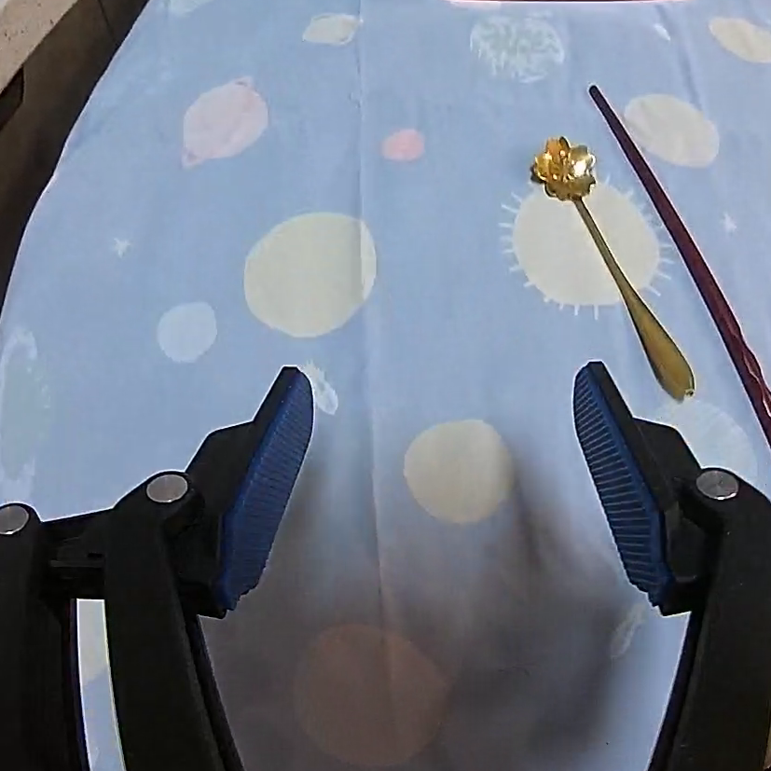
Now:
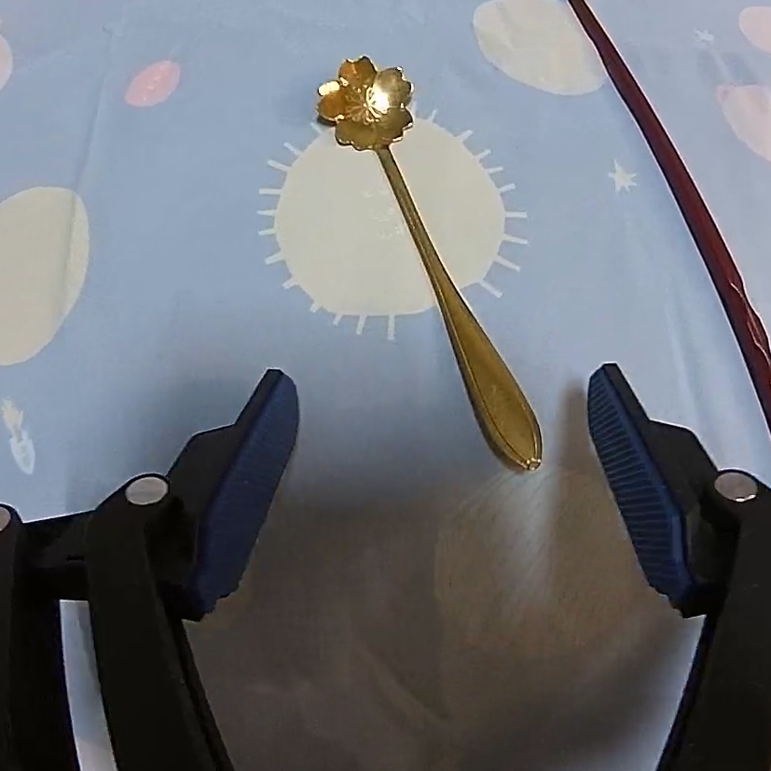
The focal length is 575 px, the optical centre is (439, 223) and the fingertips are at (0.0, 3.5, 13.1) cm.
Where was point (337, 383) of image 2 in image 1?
[565, 347]
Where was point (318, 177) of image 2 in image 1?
[537, 217]
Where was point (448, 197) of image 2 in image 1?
[623, 233]
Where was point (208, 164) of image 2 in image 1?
[459, 205]
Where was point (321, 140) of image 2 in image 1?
[535, 192]
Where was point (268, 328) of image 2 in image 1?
[515, 313]
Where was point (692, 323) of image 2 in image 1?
out of view
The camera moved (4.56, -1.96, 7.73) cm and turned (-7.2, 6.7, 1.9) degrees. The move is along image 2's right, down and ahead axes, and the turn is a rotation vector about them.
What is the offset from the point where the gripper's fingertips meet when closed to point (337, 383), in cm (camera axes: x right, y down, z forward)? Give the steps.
In image 1: (565, 347)
Lens distortion: small
With the camera's turn undone = (565, 347) rotated by (7.2, -6.7, -1.9) degrees = (497, 268)
Parallax in x = 497 - 337 = 160 px
Pixels from centre = 497 - 439 = 58 px
Depth = (focal length * move right - pixels from centre * move ahead) / parallax = (575 * 4.56 - 58 * 7.73) / 160 = (2622 - 448.34) / 160 = 2173.66 / 160 = 13.6 cm
Right of the camera = (x - centre x) * depth / focal length = (337 - 439) * 13.6 / 575 = -2.4 cm
Down from the camera = (y - centre y) * depth / focal length = (383 - 223) * 13.6 / 575 = 3.8 cm
From the fingertips = (right, down, depth) - fingertips = (-2.4, 3.8, 13.6) - (0.0, 3.5, 13.1) = (-2.4, 0.3, 0.5) cm
Is that point where the fingertips would close? maybe
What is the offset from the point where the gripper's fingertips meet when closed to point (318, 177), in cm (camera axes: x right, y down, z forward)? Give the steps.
In image 1: (537, 217)
Lens distortion: small
With the camera's turn undone = (537, 217) rotated by (7.2, -6.7, -1.9) degrees = (468, 143)
Parallax in x = 468 - 318 = 150 px
Pixels from centre = 468 - 439 = 29 px
Depth = (focal length * move right - pixels from centre * move ahead) / parallax = (575 * 4.56 - 29 * 7.73) / 150 = (2622 - 224.17) / 150 = 2397.83 / 150 = 16.0 cm
Right of the camera = (x - centre x) * depth / focal length = (318 - 439) * 16.0 / 575 = -3.4 cm
Down from the camera = (y - centre y) * depth / focal length = (177 - 223) * 16.0 / 575 = -1.3 cm
From the fingertips = (right, down, depth) - fingertips = (-3.4, -1.3, 16.0) - (0.0, 3.5, 13.1) = (-3.4, -4.8, 2.9) cm
Is that point where the fingertips would close? no
